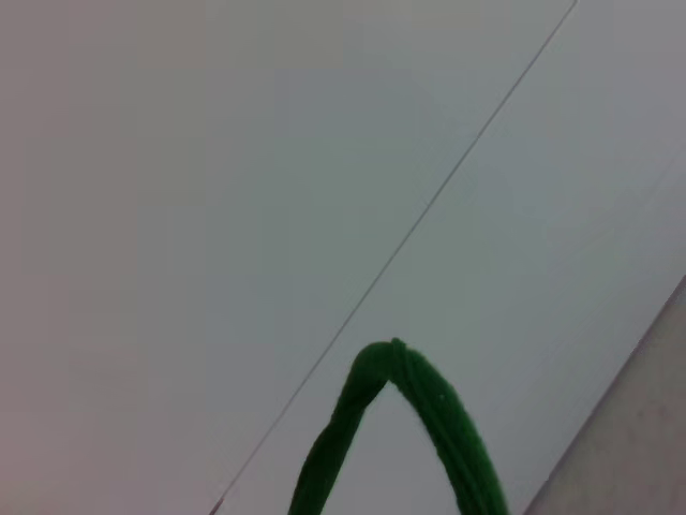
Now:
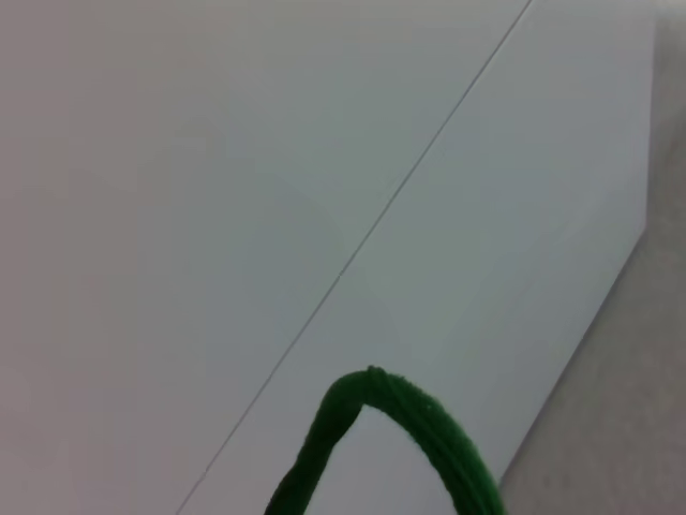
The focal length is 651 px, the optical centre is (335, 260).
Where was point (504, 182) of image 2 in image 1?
[627, 83]
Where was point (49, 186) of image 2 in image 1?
[168, 63]
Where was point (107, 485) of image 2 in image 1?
[222, 373]
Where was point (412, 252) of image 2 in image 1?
[524, 156]
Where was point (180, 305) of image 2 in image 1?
[291, 198]
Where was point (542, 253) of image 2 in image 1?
[661, 166]
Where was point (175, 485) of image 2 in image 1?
[283, 379]
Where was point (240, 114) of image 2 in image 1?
out of view
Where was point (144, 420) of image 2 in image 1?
[256, 312]
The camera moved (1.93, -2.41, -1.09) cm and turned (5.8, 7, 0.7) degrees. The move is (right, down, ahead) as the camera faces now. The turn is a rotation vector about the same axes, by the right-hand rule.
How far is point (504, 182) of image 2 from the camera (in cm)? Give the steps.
In image 1: (627, 83)
Lens distortion: small
Without the rotation = (627, 83) rotated by (-5.8, -7, -0.7) degrees = (529, 156)
Disparity in y = 156 - 182 = -26 px
Pixels from centre = 156 - 260 = -104 px
Depth = (focal length × move down - pixels from centre × move ahead) / disparity = (651 × (-2.41) - (-104) × (-1.09)) / (-26) = (-1568.91 - 113.36) / (-26) = -1682.27 / (-26) = 64.7 cm
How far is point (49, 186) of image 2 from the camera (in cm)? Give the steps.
In image 1: (168, 63)
Lens distortion: small
Without the rotation = (168, 63) rotated by (-5.8, -7, -0.7) degrees = (83, 129)
Disparity in y = 129 - 186 = -57 px
Pixels from centre = 129 - 260 = -131 px
Depth = (focal length × move down - pixels from centre × move ahead) / disparity = (651 × (-2.41) - (-131) × (-1.09)) / (-57) = (-1568.91 - 142.79) / (-57) = -1711.7 / (-57) = 30.0 cm
